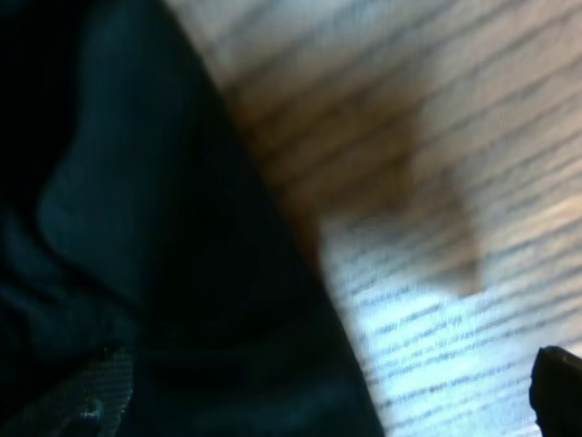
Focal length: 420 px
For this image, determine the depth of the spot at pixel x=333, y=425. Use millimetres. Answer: 126 millimetres
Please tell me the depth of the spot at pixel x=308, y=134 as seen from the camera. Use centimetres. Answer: 9.8 centimetres
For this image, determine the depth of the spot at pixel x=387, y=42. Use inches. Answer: 3.5 inches
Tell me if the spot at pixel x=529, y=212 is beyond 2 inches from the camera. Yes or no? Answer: yes
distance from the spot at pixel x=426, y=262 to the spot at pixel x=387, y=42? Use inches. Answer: 2.2 inches
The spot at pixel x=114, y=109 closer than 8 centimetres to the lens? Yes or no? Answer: no
